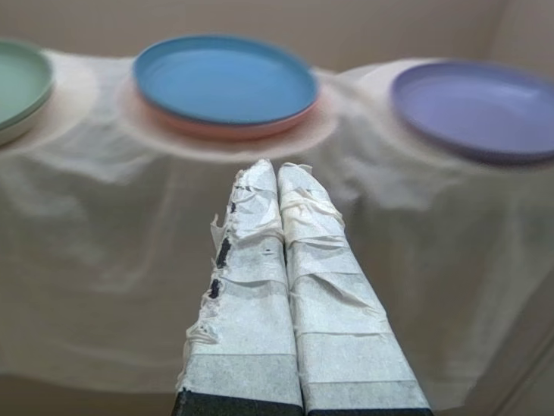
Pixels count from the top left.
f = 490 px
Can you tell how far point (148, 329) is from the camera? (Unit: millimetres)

Around 439 mm.

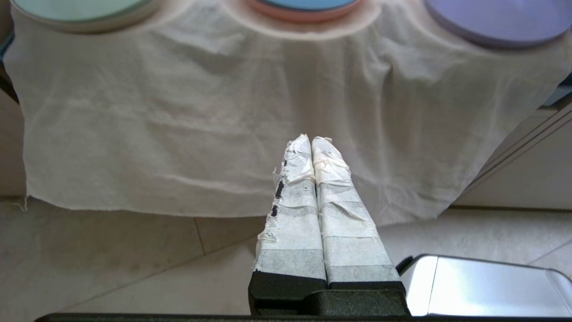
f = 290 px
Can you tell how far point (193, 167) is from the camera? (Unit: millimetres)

Around 430 mm.

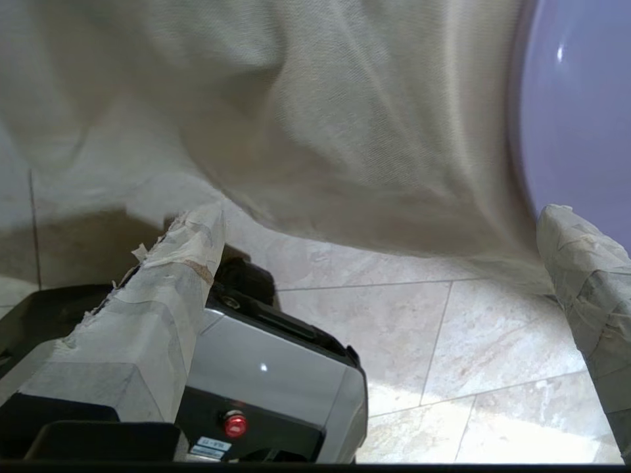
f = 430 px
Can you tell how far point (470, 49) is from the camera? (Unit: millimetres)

Around 154 mm.

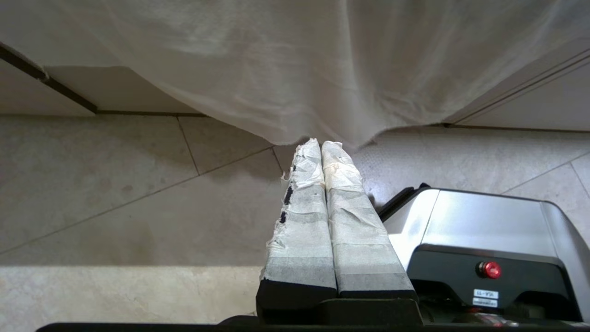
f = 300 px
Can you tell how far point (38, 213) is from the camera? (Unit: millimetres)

Around 675 mm.

